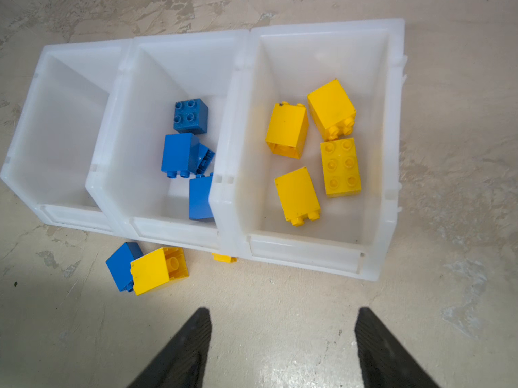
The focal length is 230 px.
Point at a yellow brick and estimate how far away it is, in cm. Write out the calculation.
Position in the image: (333, 112)
Opposite edges: (319, 88), (345, 134)
Apparent size = √((345 - 319)² + (134 - 88)²) = 53 px
Physical size ≈ 4.9 cm
Distance from the camera = focal length × physical size / apparent size = 230 × 4.9 / 53 = 21.3 cm
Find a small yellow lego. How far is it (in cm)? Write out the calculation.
Position in the image: (295, 187)
Opposite edges: (289, 172), (304, 218)
Apparent size = √((304 - 289)² + (218 - 172)²) = 48 px
Physical size ≈ 4.1 cm
Distance from the camera = focal length × physical size / apparent size = 230 × 4.1 / 48 = 19.6 cm
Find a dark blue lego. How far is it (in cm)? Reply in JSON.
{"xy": [190, 112], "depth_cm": 26.0}
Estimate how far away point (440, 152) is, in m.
0.218
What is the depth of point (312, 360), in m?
0.208
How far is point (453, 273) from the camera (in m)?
0.198
